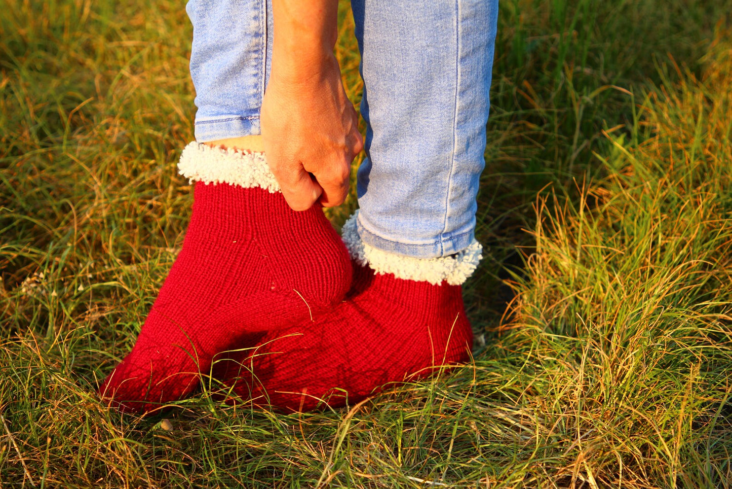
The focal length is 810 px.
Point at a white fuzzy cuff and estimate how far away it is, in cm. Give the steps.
Pixel: (412, 265)
Edges: (346, 247), (473, 271)
Apparent size = sqrt((473 - 346)**2 + (271 - 247)**2) = 129 px
Physical size ~ 11.8 cm
Depth = focal length * physical size / apparent size = 810 * 11.8 / 129 = 74.1 cm
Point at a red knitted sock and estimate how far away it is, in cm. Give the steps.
Pixel: (229, 277)
Edges: (132, 409), (284, 200)
Apparent size = sqrt((284 - 132)**2 + (409 - 200)**2) = 258 px
Physical size ~ 22.8 cm
Depth = focal length * physical size / apparent size = 810 * 22.8 / 258 = 71.6 cm
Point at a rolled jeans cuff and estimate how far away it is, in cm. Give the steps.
Pixel: (417, 248)
Edges: (361, 240), (468, 245)
Apparent size = sqrt((468 - 361)**2 + (245 - 240)**2) = 107 px
Physical size ~ 9.5 cm
Depth = focal length * physical size / apparent size = 810 * 9.5 / 107 = 71.9 cm
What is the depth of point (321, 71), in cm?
61.6
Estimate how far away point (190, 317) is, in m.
0.712
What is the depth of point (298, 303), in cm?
72.2
